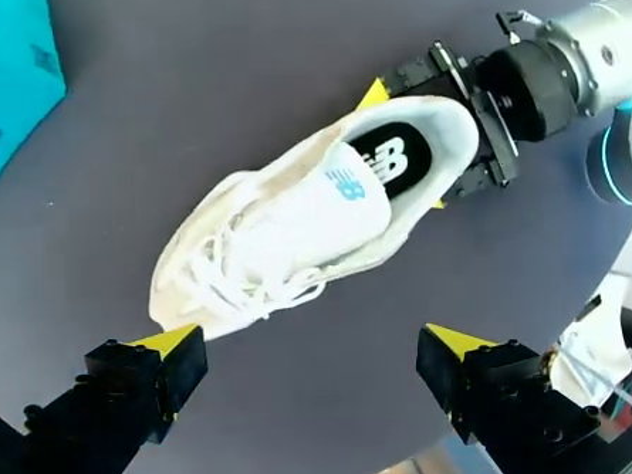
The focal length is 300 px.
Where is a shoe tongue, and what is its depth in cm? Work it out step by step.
Position in the image: (298, 229)
Edge pixels: (236, 275), (375, 177)
Apparent size = √((375 - 236)² + (275 - 177)²) = 170 px
Physical size ≈ 10.8 cm
Depth = focal length · physical size / apparent size = 300 · 10.8 / 170 = 19.1 cm
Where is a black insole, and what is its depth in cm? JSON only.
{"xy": [394, 148], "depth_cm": 24.0}
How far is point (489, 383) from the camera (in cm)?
6.0
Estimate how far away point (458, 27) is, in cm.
27.9
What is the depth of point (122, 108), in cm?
24.3
